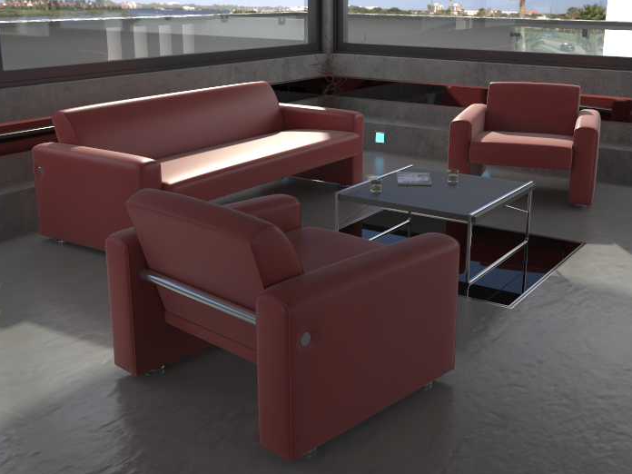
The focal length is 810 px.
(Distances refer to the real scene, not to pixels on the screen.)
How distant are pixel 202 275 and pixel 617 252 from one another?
324 cm

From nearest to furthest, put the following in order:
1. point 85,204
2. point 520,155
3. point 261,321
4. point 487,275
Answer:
point 261,321 < point 487,275 < point 85,204 < point 520,155

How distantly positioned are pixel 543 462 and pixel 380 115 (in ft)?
20.9

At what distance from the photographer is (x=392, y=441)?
123 inches

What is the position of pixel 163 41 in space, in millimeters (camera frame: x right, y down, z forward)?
(-1363, -1758, 7261)

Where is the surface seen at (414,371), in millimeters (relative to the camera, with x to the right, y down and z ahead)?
(413, 563, 3366)

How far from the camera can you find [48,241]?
560cm

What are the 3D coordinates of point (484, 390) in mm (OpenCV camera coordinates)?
(740, 671, 3521)

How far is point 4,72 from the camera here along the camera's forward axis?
596 centimetres

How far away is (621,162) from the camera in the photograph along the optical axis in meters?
7.18

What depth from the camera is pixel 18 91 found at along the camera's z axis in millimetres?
5974

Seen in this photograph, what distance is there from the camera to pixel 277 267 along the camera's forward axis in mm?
2929

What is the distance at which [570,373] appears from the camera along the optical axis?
366cm

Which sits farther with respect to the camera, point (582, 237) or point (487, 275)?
point (582, 237)

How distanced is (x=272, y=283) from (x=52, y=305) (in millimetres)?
2041

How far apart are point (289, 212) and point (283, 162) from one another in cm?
193

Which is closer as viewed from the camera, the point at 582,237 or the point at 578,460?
the point at 578,460

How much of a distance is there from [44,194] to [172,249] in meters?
2.54

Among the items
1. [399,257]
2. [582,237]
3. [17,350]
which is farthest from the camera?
[582,237]

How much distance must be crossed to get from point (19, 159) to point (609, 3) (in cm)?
540

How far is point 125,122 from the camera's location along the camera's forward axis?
5772 millimetres

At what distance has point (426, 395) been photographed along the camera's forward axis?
3.48 m
